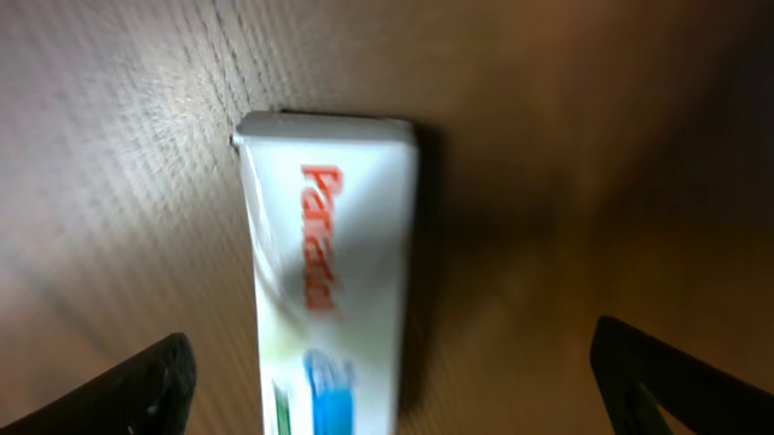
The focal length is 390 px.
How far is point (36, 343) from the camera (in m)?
0.168
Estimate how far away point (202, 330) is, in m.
0.161
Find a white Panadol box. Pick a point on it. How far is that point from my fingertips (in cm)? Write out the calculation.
Where the fingertips would meet: at (382, 359), depth ≈ 9.5 cm
White Panadol box: at (329, 164), depth ≈ 10.4 cm
Ahead = object depth − fingertip depth = 10.4 − 9.5 = 0.9 cm
Right of the fingertips ≈ -1.4 cm
Down from the fingertips ≈ -4.8 cm
Straight-line distance = √(ahead² + right² + down²) = √(0.9² + (-1.4)² + (-4.8)²) = 5.1 cm
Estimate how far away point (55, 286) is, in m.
0.157
